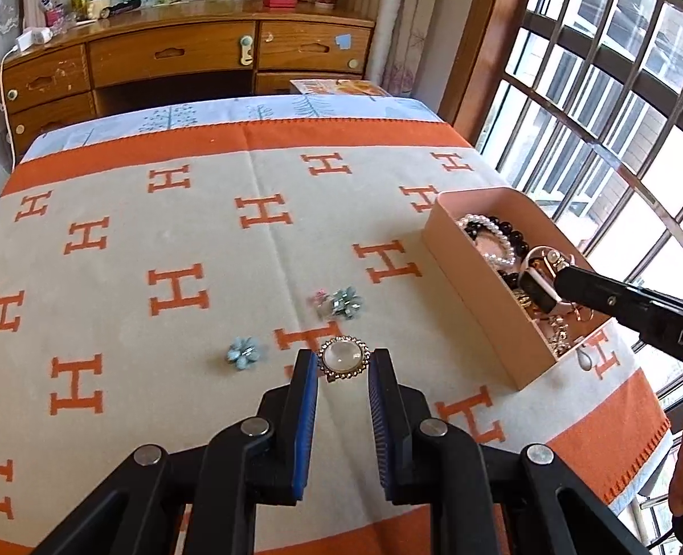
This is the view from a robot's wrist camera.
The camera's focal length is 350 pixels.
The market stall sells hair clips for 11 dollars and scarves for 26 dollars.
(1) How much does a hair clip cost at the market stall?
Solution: A hair clip costs 11 dollars.
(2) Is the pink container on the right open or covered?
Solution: It is open at the top, with its contents showing.
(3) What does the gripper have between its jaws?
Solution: A piece of jewelry with a round, pale stone
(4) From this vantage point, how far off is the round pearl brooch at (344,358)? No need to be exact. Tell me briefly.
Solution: From the lens, the round pearl brooch at (344,358) is about 5 inches away.
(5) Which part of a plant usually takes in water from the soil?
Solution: The roots
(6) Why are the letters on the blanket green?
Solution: The letters on the blanket are actually orange, not green.
